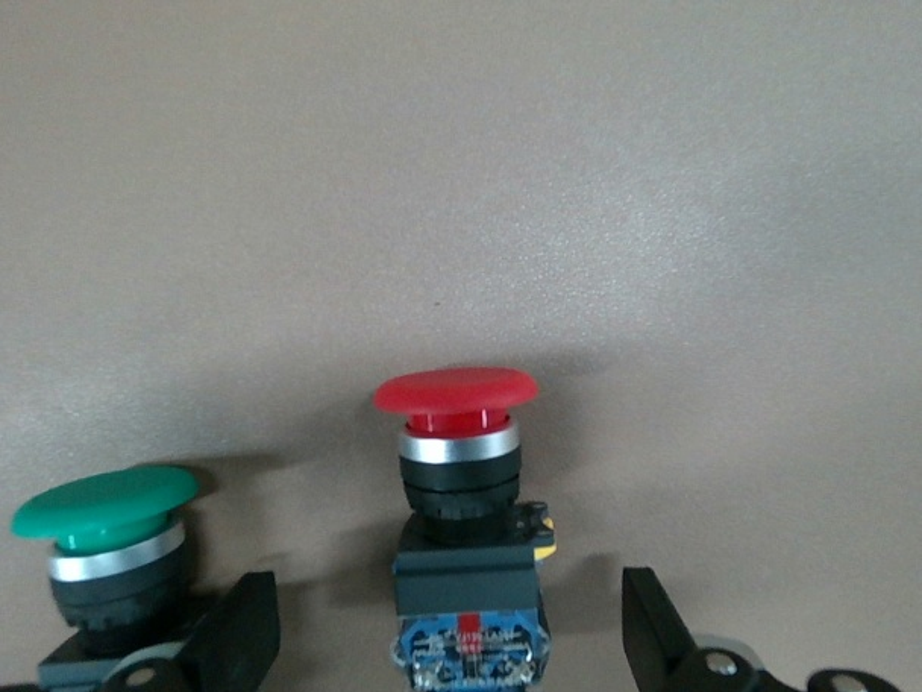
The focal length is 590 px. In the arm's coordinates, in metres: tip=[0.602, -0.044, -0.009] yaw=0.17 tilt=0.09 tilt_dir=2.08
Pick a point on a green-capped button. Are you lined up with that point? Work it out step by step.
Green-capped button: pixel (106, 512)
Where the gripper would land: (450, 580)
Gap right in the picture ≈ -0.079 m
Gap up in the picture ≈ 0.027 m
Picture right, in the arm's axes = (cos(yaw), sin(yaw)) = (cos(0.17), sin(0.17)) = (0.986, 0.169)
Picture up, in the arm's axes = (-sin(yaw), cos(yaw)) = (-0.169, 0.986)
Move = gap right · picture right + gap up · picture up = -0.079 · (0.986, 0.169) + 0.027 · (-0.169, 0.986) = (-0.082, 0.013) m
New position = tip + move = (0.602, -0.044) + (-0.082, 0.013) = (0.520, -0.031) m
Distance to move = √((-0.082)² + 0.013²) = 0.083 m
Lined up (within 0.02 m)? 0.083 ≥ 0.02, so no
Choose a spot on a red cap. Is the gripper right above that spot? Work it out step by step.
Red cap: pixel (446, 402)
Where the gripper would land: (450, 580)
Gap right in the picture ≈ 0.003 m
Gap up in the picture ≈ 0.052 m
Picture right, in the arm's axes = (cos(yaw), sin(yaw)) = (cos(0.17), sin(0.17)) = (0.986, 0.169)
Picture up, in the arm's axes = (-sin(yaw), cos(yaw)) = (-0.169, 0.986)
Move = gap right · picture right + gap up · picture up = 0.003 · (0.986, 0.169) + 0.052 · (-0.169, 0.986) = (-0.006, 0.052) m
New position = tip + move = (0.602, -0.044) + (-0.006, 0.052) = (0.596, 0.008) m
Distance to move = √((-0.006)² + 0.052²) = 0.052 m
Lined up (within 0.02 m)? 0.052 ≥ 0.02, so no
